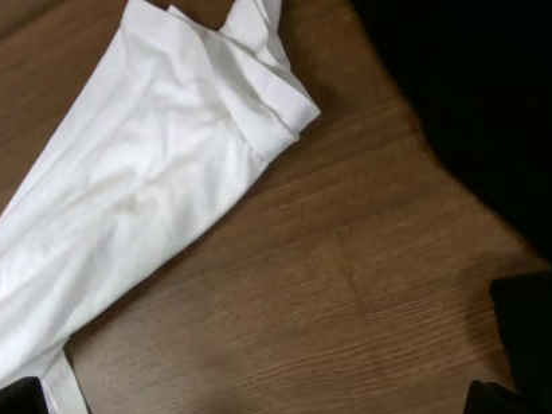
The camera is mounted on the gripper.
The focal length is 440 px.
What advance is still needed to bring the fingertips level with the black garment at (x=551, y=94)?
20.0 cm.
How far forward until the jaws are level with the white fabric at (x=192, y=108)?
25.1 cm.
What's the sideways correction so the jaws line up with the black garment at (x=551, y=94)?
Right 17.0 cm.
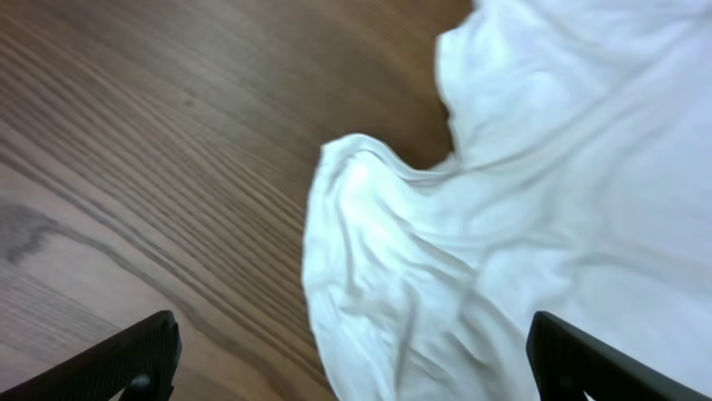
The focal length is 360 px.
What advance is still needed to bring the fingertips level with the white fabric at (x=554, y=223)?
17.7 cm.
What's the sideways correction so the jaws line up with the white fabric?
Right 15.7 cm.
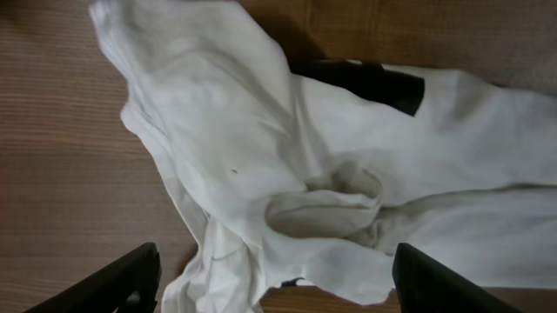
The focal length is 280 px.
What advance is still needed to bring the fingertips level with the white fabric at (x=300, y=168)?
3.6 cm.
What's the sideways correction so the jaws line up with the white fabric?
Right 1.0 cm.
